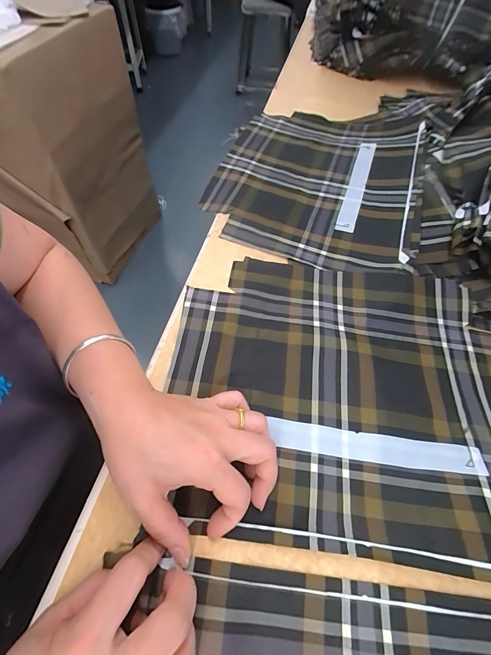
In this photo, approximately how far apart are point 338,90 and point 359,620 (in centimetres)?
78.0

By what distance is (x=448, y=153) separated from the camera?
42.5 cm

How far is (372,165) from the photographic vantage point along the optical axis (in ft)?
1.52

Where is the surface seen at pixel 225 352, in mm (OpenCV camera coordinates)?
(-20, 25, 306)

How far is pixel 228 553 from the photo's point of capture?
0.23 metres

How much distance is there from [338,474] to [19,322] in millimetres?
269

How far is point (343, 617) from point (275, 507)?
78mm

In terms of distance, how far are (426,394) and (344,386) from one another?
0.08 m

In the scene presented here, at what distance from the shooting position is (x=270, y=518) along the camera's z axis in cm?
23.6

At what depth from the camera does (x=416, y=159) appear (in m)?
0.44

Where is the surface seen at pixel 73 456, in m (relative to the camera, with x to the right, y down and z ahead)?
(-0.150, 0.112, 0.269)

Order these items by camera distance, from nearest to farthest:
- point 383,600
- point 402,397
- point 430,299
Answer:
1. point 383,600
2. point 402,397
3. point 430,299

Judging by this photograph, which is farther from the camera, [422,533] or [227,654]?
[422,533]

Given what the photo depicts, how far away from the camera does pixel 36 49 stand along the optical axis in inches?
29.36

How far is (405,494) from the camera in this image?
9.88 inches

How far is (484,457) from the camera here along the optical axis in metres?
0.26

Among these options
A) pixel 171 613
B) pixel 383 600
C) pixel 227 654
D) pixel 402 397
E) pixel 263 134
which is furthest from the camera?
pixel 263 134

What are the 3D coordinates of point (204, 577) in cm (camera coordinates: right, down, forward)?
(-2.9, 17.5, 21.6)

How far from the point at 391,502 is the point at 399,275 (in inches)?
9.25

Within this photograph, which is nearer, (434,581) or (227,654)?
(227,654)

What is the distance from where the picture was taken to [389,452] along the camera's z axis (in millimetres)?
266

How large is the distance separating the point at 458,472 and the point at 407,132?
47.7 centimetres

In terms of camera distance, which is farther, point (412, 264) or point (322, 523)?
point (412, 264)
